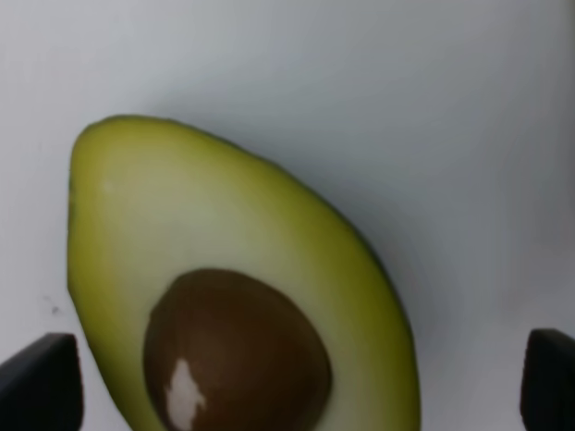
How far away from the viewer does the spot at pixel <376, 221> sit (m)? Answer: It's about 0.139 m away.
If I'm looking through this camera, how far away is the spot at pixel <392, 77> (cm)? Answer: About 13.0 cm from the camera.
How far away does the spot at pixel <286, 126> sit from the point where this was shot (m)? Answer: I'd estimate 0.132 m.
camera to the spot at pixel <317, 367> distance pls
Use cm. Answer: Depth: 10.5 cm.
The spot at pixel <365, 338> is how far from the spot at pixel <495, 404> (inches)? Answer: Approximately 2.7 in.
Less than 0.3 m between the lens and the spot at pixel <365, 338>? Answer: yes
